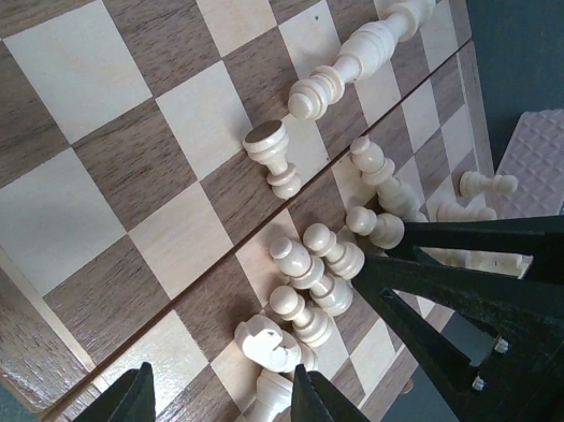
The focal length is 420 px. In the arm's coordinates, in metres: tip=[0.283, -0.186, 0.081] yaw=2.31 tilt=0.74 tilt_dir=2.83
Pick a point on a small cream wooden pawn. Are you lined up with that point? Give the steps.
Small cream wooden pawn: pixel (266, 141)
Spot straight below the gripper: (131, 338)
Error right in the image ≈ 0.043 m
Error up in the image ≈ 0.064 m
Image right, in the arm's axes = (cos(yaw), sin(yaw)) = (cos(2.31), sin(2.31)) = (-0.674, 0.739)
Image up, in the arm's axes = (-sin(yaw), cos(yaw)) = (-0.739, -0.674)
Move = error right × image right + error up × image up = 0.043 × (-0.674, 0.739) + 0.064 × (-0.739, -0.674) = (-0.076, -0.011) m
Target = tip + move = (0.283, -0.186) + (-0.076, -0.011) = (0.207, -0.197) m
Length of the move = √((-0.076)² + (-0.011)²) = 0.077 m
Lined up (within 0.02 m)? 0.077 ≥ 0.02, so no
